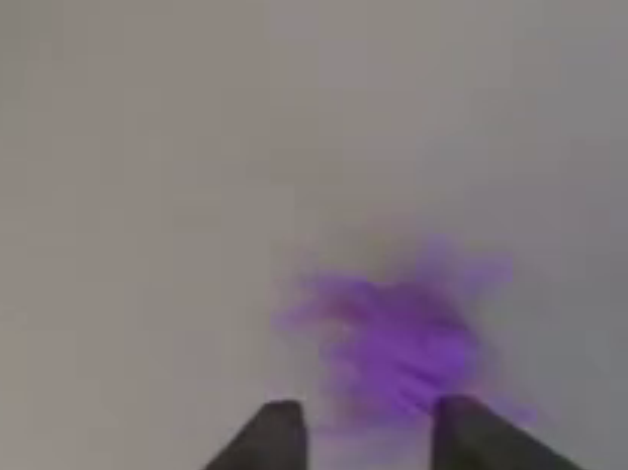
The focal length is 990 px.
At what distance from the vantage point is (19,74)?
0.510 feet

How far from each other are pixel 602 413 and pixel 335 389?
0.119 feet

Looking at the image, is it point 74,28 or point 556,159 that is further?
point 74,28

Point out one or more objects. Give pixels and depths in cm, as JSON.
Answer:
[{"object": "purple spider", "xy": [398, 335], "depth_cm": 13.6}]

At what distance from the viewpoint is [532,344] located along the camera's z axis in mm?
130

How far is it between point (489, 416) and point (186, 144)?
0.218 feet

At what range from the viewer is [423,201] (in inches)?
5.28

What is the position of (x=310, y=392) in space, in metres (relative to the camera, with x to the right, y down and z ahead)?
(-0.001, 0.023, 0.141)

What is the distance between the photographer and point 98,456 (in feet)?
0.505

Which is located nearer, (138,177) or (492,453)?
(492,453)

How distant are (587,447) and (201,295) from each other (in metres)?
0.058

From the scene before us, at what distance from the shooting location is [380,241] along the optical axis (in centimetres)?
13.6

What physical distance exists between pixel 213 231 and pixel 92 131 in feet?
0.084

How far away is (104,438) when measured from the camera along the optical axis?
0.503 ft

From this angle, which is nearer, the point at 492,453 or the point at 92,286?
the point at 492,453

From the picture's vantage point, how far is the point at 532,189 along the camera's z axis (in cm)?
12.9

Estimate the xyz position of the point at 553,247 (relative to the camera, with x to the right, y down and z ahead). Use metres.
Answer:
(0.030, 0.002, 0.129)

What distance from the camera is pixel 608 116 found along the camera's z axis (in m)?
0.126
